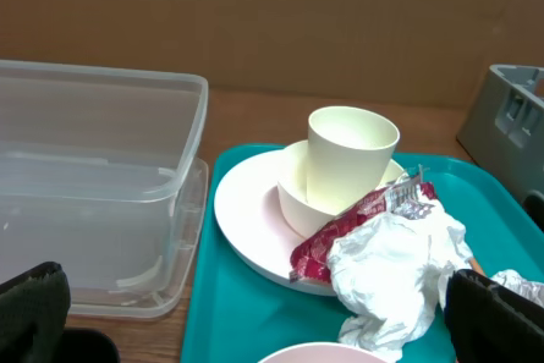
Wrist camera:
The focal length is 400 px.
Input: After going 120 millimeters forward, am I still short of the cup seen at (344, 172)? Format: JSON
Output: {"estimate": true}
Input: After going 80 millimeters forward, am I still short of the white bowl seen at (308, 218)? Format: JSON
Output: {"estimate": true}
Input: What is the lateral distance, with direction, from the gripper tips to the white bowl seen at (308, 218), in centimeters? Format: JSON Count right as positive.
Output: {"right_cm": 3.9}
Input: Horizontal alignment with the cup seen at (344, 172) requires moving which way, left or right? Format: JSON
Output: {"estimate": "right"}
